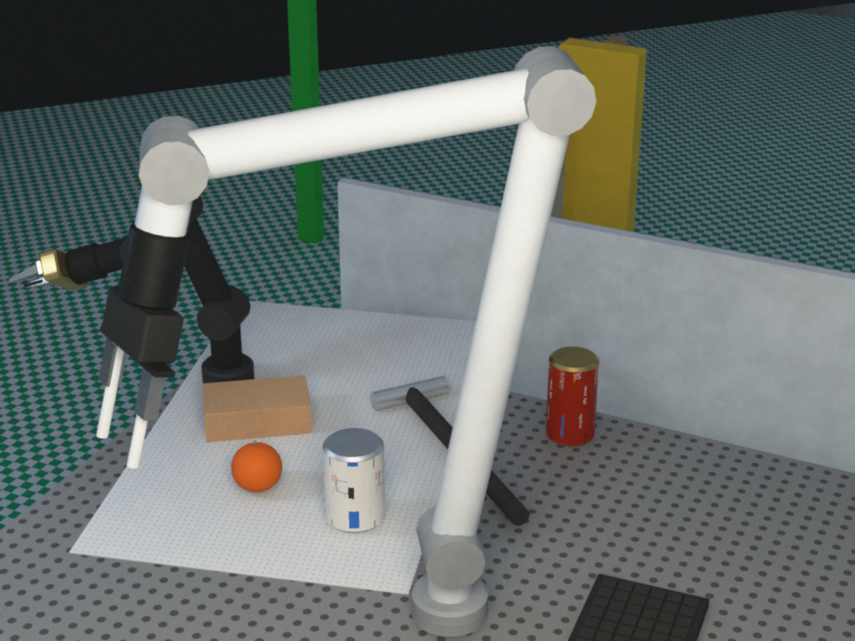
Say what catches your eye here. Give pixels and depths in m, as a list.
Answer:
- hammer (442, 431): 1.985 m
- box (256, 408): 1.997 m

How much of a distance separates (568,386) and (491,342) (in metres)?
0.466

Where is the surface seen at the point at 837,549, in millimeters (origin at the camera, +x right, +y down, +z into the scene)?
(494, 276, 1796)

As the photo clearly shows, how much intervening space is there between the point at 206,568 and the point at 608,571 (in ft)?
1.555

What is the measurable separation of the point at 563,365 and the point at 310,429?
0.356 meters

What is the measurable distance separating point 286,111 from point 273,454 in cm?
326.3

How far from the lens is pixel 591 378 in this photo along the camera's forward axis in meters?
1.951

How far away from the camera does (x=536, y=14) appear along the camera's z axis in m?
5.629

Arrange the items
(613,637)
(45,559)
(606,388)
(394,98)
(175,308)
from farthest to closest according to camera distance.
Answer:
(175,308) → (606,388) → (45,559) → (613,637) → (394,98)

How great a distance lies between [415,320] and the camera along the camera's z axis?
7.595ft

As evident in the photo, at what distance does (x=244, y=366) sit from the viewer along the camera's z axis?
83.28 inches

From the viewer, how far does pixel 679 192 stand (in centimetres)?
440.0

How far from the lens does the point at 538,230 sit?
145.3 centimetres

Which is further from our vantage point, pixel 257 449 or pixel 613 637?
pixel 257 449

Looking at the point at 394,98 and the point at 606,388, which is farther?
the point at 606,388

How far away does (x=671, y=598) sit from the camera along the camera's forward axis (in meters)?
1.686

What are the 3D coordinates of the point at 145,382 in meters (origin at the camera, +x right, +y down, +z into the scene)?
(-0.276, 0.061, 1.460)

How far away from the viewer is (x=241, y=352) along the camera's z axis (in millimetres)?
2113
